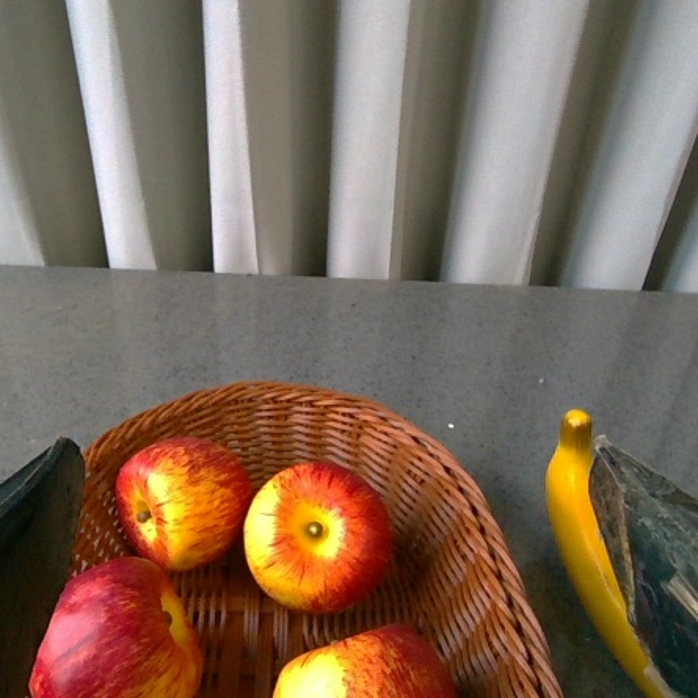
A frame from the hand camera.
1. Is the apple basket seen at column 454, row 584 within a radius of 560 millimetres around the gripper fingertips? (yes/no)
yes
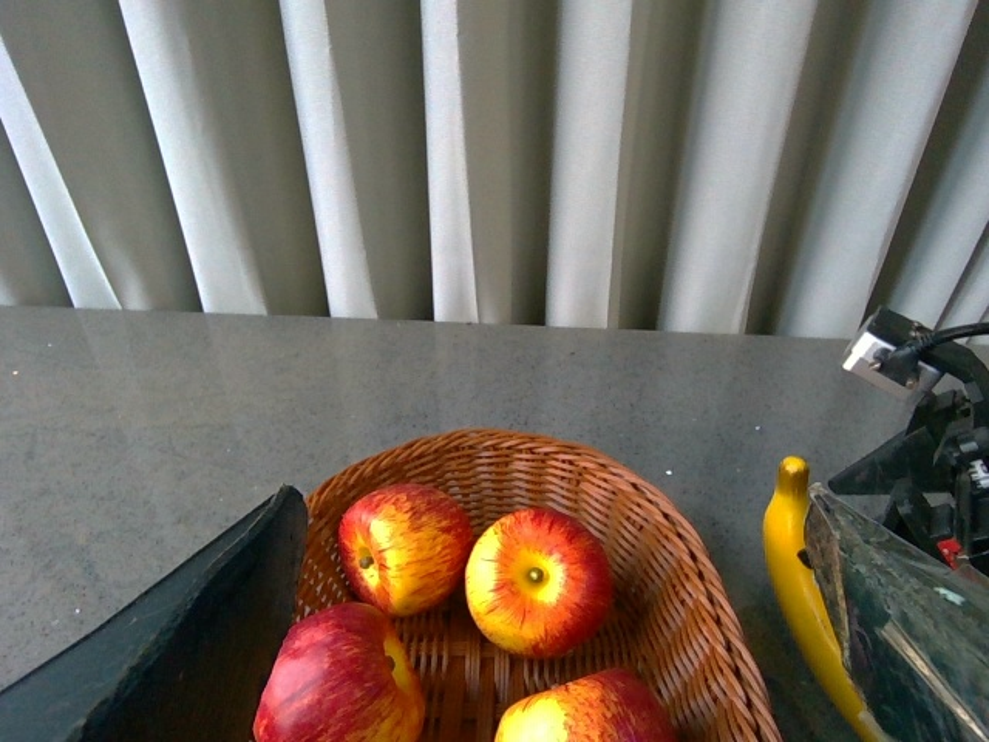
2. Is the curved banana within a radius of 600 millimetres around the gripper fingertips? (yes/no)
yes
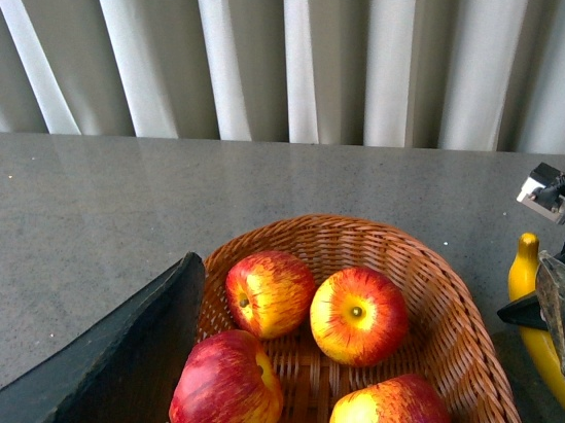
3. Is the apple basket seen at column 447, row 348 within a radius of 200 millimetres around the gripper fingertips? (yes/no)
no
